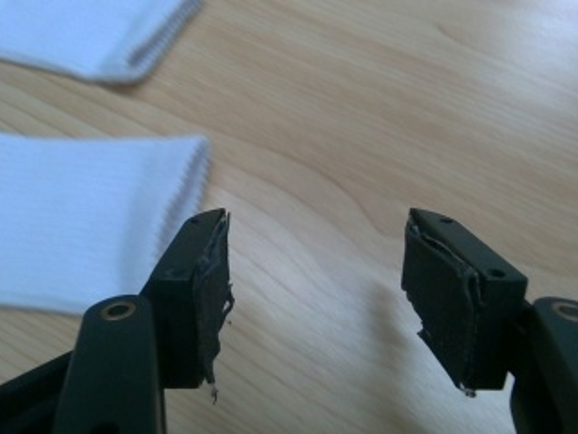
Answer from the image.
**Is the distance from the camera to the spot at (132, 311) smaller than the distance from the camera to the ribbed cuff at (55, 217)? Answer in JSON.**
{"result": true}

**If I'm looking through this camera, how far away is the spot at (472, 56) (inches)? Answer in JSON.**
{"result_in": 6.9}

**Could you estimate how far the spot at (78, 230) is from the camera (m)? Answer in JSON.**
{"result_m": 0.146}

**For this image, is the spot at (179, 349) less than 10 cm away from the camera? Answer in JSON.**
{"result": true}

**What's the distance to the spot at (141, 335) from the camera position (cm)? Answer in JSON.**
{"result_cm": 6.0}

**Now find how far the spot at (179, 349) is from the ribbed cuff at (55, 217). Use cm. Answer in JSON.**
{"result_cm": 10.7}

